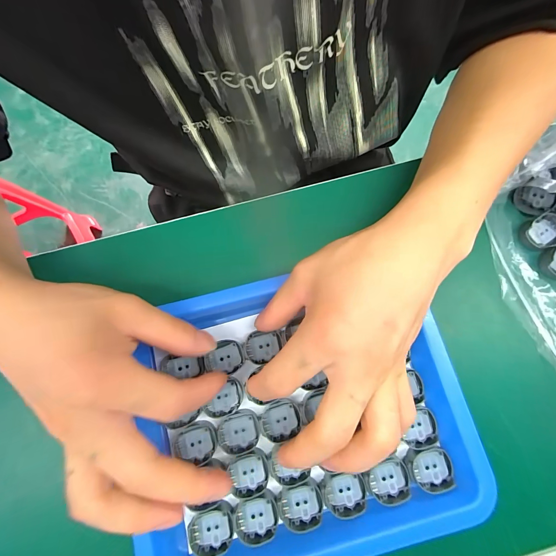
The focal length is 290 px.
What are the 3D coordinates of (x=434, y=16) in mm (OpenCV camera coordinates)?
(102, -172, 187)

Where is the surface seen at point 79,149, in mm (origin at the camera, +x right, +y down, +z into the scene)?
(-752, -489, 1081)

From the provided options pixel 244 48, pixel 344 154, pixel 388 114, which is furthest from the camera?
pixel 344 154

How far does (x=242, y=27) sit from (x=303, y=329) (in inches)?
6.61

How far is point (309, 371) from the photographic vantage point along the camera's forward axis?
142mm

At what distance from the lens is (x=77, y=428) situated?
0.431 ft

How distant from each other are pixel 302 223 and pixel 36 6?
0.224 m

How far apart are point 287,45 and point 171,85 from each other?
0.084 m

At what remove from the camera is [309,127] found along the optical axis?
0.780ft

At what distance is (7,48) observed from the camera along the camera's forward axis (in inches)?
6.37

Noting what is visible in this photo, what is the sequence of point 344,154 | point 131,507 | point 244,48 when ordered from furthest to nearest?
point 344,154
point 244,48
point 131,507

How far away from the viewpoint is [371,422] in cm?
14.5

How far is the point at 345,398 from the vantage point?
0.141 metres

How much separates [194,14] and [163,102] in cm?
7.4

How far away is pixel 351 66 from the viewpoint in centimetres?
21.0

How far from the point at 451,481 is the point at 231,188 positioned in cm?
28.0

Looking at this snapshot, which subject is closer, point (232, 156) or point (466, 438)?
point (466, 438)

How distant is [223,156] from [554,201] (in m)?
0.270

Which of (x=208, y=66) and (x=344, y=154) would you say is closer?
(x=208, y=66)

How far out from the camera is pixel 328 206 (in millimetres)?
285

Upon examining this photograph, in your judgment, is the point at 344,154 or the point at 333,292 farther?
the point at 344,154

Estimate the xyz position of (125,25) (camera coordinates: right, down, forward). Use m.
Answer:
(-0.086, -0.142, 0.160)

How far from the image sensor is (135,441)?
140 mm
